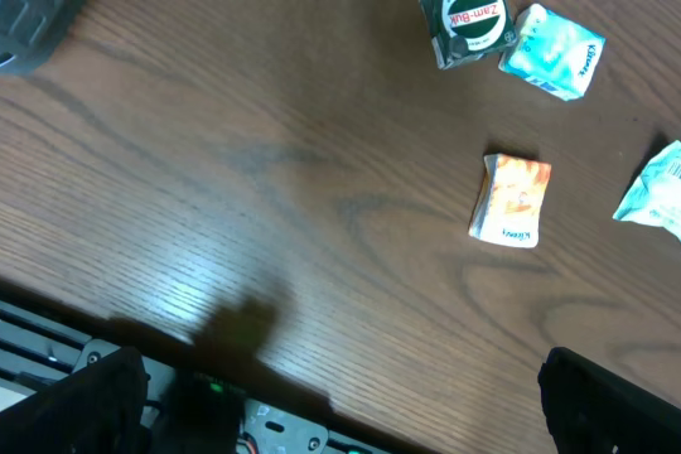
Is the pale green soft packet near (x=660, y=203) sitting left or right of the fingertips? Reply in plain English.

The pale green soft packet near (x=660, y=203) is positioned to the gripper's right.

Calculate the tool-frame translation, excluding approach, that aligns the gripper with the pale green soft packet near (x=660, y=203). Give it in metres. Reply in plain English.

The in-plane displacement from the gripper axis to the pale green soft packet near (x=660, y=203) amounts to 0.304 m right and 0.076 m down.

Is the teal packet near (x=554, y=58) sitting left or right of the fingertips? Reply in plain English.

The teal packet near (x=554, y=58) is positioned to the gripper's right.

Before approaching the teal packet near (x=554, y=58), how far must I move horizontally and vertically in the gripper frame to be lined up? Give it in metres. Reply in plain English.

The sideways and vertical offset from the gripper's axis to the teal packet near (x=554, y=58) is 0.178 m right and 0.050 m up.

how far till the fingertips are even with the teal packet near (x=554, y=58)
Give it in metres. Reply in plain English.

Depth-wise, along the approach, the teal packet near (x=554, y=58) lies in front of the fingers by 0.295 m.

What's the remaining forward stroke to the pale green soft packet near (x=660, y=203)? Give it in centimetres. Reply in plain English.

Along where the gripper points, the separation between its tips and the pale green soft packet near (x=660, y=203) is 28.6 cm.

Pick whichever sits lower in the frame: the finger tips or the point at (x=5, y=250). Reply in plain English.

The finger tips are lower in the frame.

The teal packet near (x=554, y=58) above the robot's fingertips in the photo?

Yes.

